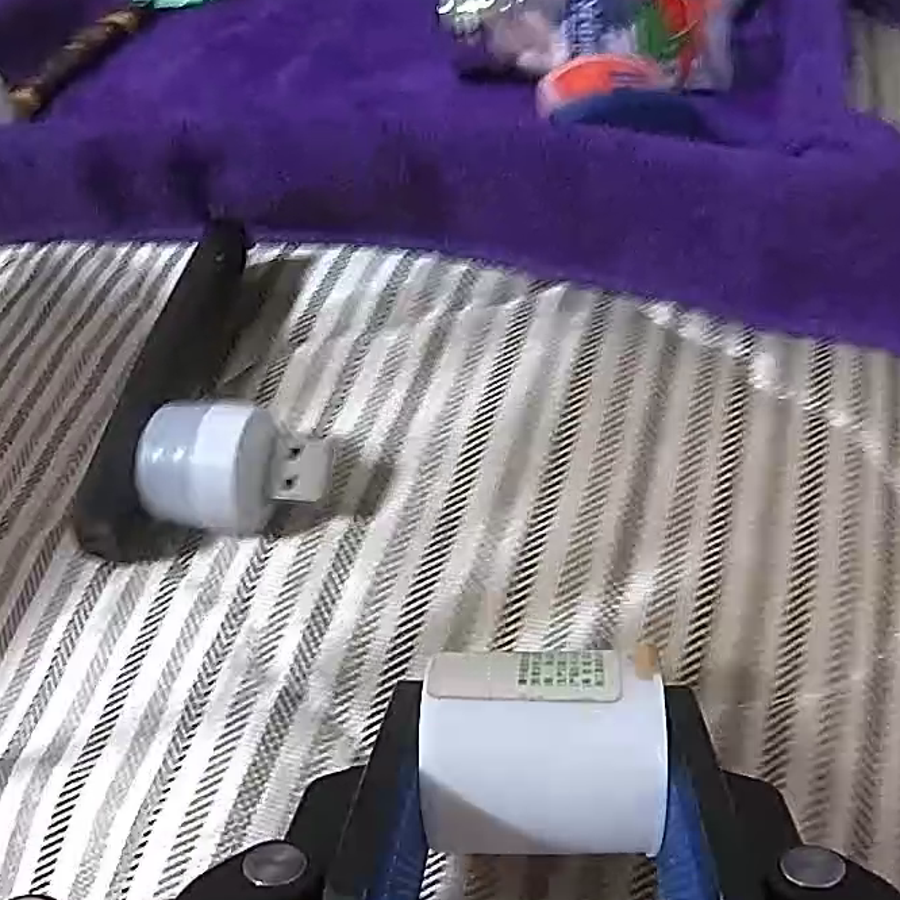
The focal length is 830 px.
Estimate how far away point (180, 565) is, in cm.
14.6
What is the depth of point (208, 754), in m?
0.13
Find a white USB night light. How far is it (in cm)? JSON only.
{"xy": [225, 453], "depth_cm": 13.5}
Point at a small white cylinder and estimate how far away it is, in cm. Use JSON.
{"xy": [542, 768], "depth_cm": 9.6}
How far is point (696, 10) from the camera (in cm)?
19.8
